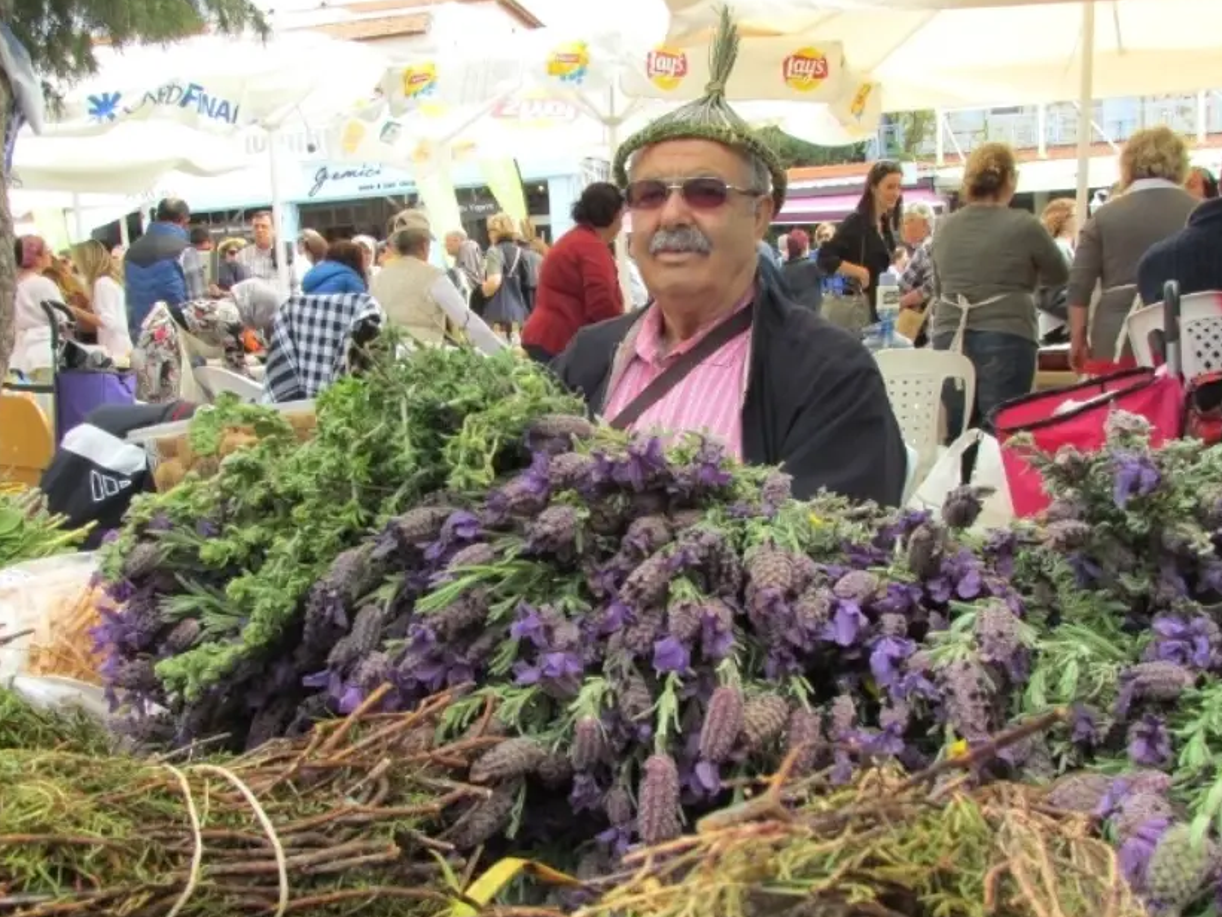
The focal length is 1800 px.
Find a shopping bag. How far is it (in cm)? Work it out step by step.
Pixel: (1082, 422)
Endpoints: (1003, 456), (1181, 381)
Apparent size = sqrt((1181 - 1003)^2 + (456 - 381)^2) = 193 px
True size: about 29.0 cm
Distance from the camera = focal length * true size / apparent size = 1800 * 29.0 / 193 = 270.5 cm
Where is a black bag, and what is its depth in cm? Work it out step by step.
Pixel: (103, 466)
Endpoints: (66, 517), (164, 402)
Apparent size = sqrt((164 - 66)^2 + (517 - 402)^2) = 151 px
True size: about 27.6 cm
Distance from the camera = focal length * true size / apparent size = 1800 * 27.6 / 151 = 329.0 cm
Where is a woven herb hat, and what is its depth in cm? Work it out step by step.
Pixel: (709, 118)
Endpoints: (622, 186), (736, 64)
Apparent size = sqrt((736 - 622)^2 + (186 - 64)^2) = 167 px
True size: about 22.8 cm
Distance from the camera = focal length * true size / apparent size = 1800 * 22.8 / 167 = 245.7 cm
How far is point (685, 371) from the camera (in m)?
2.483
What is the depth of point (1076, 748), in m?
1.616
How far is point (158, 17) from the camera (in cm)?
404.9
